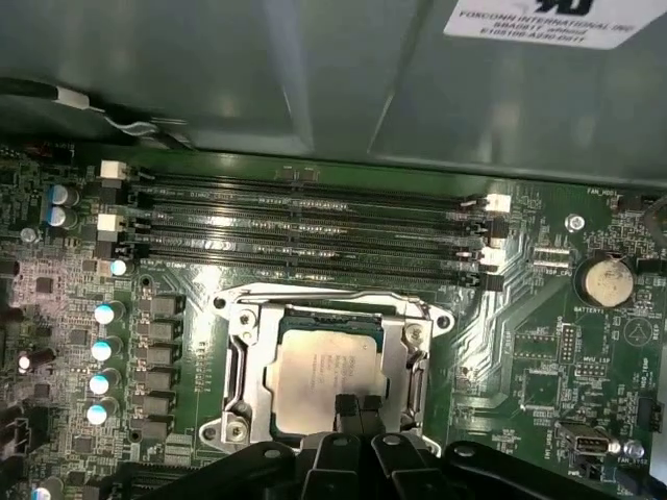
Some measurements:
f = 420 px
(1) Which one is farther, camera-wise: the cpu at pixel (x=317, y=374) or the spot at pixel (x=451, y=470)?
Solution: the cpu at pixel (x=317, y=374)
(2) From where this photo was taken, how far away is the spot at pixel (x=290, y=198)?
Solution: 17.1 cm
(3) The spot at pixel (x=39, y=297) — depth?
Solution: 17.2 cm
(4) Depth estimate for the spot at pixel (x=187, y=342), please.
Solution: 17.3 cm
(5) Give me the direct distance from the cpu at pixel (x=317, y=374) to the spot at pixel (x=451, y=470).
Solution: 7.1 cm
